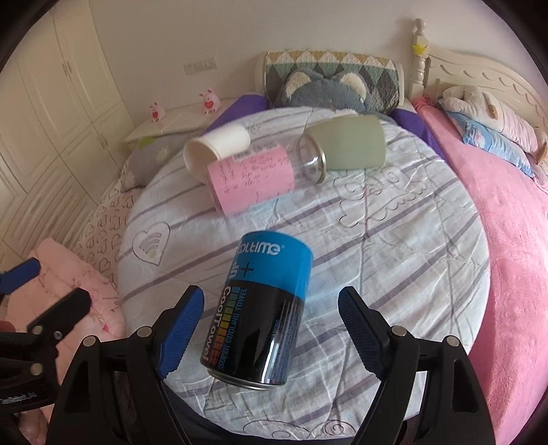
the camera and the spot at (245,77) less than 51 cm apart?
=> No
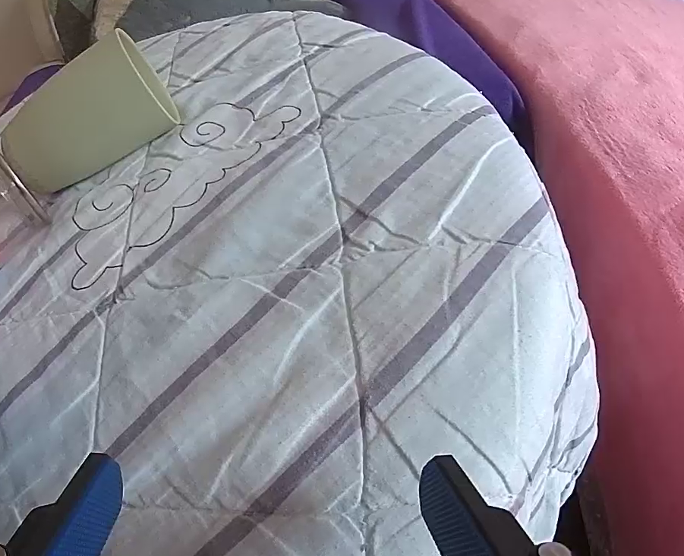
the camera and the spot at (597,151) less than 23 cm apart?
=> No
